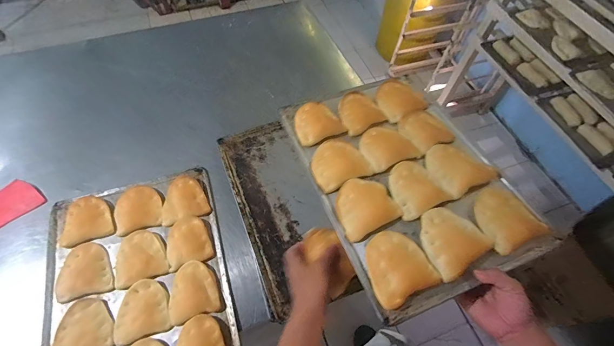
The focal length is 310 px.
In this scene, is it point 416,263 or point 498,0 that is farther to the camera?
point 498,0

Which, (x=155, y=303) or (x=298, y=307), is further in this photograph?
(x=155, y=303)

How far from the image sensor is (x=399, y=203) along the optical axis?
0.517 metres

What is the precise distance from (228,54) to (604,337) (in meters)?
1.826

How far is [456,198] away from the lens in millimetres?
522

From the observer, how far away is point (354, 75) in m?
0.954

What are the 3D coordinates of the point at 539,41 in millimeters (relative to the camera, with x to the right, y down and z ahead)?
(879, -495, 1166)

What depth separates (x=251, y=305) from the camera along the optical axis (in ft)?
1.956

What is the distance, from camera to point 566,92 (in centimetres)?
118.2

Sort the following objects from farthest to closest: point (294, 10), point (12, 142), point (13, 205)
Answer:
point (294, 10) → point (12, 142) → point (13, 205)

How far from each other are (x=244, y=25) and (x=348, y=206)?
2.554ft

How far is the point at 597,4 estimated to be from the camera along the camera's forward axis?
3.429 ft

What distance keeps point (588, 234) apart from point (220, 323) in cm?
219.3

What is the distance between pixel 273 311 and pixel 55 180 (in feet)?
1.905

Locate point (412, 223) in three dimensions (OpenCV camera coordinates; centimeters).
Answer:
(17.0, 8.1, 49.9)

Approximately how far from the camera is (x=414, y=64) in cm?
202.3

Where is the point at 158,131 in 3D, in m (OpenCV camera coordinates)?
(-0.391, -0.110, 0.810)

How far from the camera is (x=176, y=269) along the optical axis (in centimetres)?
61.4

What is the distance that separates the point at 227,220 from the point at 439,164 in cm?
44.8

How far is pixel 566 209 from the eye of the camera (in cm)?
169.2

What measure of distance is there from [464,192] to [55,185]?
2.818 feet

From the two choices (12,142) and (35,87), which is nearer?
(12,142)

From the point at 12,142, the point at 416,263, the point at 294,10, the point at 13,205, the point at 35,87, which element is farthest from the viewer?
the point at 294,10
